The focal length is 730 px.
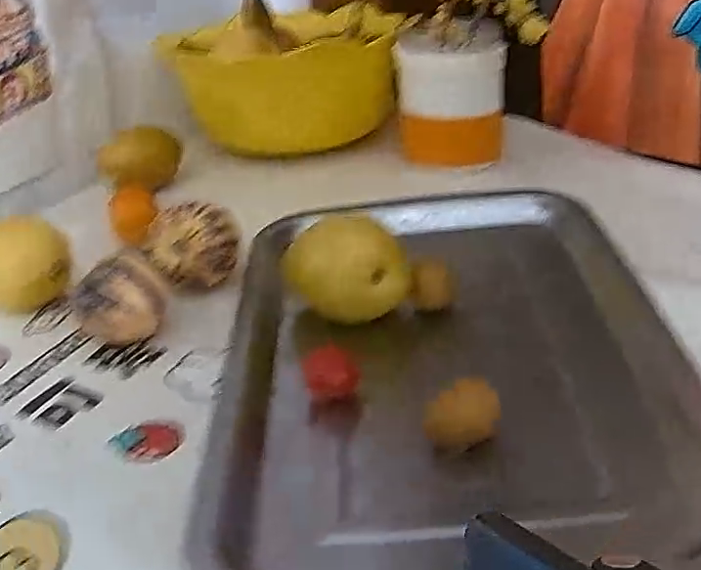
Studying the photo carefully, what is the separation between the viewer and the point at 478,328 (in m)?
0.352

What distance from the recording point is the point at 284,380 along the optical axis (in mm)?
324

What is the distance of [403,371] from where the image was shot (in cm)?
32.5

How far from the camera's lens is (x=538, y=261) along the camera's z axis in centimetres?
40.3

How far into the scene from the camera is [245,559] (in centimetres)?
23.1

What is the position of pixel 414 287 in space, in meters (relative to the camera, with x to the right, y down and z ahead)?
(0.031, 0.001, 0.355)

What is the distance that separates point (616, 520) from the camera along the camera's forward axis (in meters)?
0.235

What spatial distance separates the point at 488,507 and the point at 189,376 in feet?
0.510

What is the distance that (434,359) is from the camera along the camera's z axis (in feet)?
1.087

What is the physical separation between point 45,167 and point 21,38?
102 mm

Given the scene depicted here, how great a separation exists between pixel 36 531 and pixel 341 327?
177 millimetres

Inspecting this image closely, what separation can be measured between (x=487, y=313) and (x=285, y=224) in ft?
0.485

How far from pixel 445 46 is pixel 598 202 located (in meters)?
0.152

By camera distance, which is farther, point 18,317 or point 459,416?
point 18,317

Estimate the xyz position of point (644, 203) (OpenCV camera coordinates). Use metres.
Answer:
(0.208, -0.059, 0.482)

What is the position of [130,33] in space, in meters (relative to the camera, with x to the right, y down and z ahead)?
(-0.179, -0.217, 0.574)

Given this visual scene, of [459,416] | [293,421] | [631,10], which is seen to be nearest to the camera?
[459,416]

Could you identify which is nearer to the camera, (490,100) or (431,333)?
(431,333)

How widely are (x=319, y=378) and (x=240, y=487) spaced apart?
0.064 meters

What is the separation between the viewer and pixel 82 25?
524 mm

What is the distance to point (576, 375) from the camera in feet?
1.020

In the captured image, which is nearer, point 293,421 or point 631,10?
point 293,421

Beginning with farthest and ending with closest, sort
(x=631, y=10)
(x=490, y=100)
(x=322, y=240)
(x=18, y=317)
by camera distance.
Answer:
(x=631, y=10)
(x=490, y=100)
(x=18, y=317)
(x=322, y=240)
